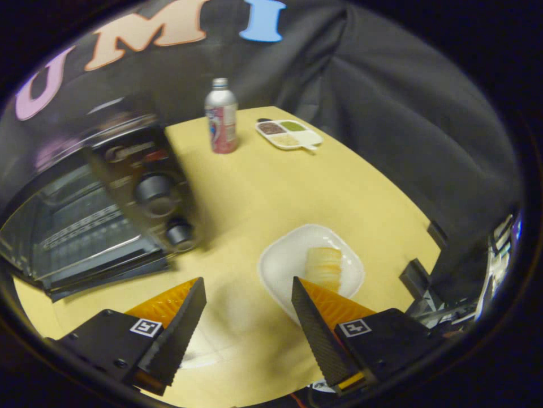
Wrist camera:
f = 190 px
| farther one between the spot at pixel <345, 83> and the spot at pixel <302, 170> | the spot at pixel <345, 83> |
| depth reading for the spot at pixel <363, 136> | 68.7 centimeters |
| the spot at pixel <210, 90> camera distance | 47.2 centimeters |
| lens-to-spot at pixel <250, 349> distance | 16.0 centimeters |
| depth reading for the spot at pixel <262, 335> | 17.7 centimeters |
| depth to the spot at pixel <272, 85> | 56.9 centimeters |
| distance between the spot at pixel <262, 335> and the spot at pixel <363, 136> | 84.1 centimeters |
